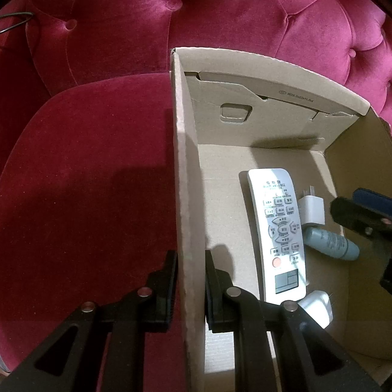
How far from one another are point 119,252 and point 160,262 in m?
0.04

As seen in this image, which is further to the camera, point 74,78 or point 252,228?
point 74,78

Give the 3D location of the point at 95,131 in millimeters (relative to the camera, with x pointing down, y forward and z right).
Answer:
(-88, 212, -131)

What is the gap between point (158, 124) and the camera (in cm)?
22.1

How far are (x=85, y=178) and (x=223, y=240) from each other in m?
0.16

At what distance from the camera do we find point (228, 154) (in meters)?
0.20

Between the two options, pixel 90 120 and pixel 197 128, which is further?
pixel 90 120

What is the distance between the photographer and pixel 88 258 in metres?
0.15

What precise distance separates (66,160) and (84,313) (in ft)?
0.67

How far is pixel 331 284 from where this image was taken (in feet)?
0.52

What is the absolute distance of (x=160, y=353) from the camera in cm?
12.4

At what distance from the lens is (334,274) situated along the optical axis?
0.16m

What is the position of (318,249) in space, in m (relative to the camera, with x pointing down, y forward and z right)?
(0.055, 0.162, 0.131)

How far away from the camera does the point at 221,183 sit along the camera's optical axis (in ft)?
0.63

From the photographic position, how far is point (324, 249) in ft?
0.51

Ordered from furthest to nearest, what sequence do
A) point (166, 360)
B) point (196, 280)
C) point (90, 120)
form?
point (90, 120), point (166, 360), point (196, 280)

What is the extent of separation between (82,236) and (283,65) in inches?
9.35
